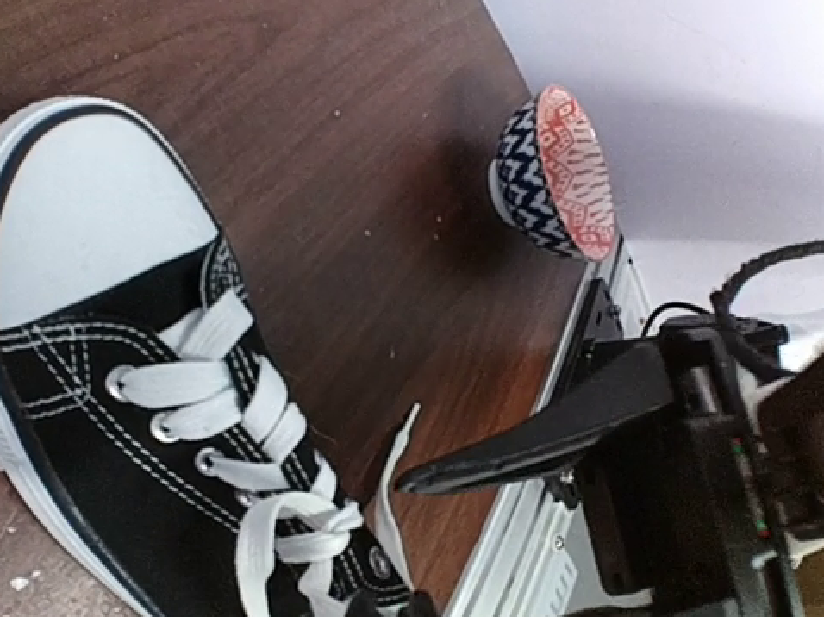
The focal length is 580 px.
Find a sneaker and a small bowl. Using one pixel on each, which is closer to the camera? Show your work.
Sneaker: pixel (135, 412), depth ~ 13.9 cm
Small bowl: pixel (533, 180), depth ~ 31.1 cm
Compare the depths: 13.9 < 31.1
Closer: sneaker
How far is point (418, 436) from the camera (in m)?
0.278
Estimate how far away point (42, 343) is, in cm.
12.3
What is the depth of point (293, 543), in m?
0.144
